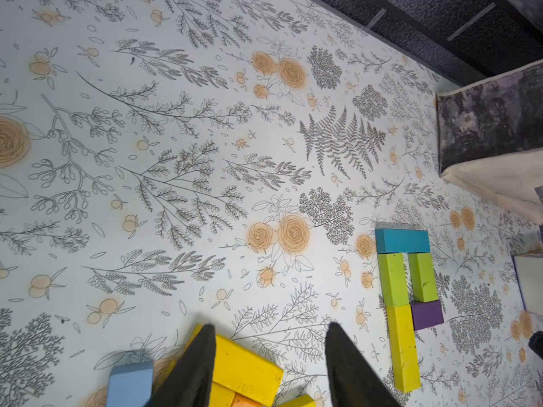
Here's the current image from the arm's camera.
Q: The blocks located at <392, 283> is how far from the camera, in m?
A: 0.298
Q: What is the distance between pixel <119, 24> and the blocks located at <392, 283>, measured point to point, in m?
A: 0.398
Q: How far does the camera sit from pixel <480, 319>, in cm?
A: 38.7
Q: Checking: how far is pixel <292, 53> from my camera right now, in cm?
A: 31.1
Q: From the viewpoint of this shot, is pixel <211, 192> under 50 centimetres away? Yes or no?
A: Yes.
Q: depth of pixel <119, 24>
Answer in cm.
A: 22.1
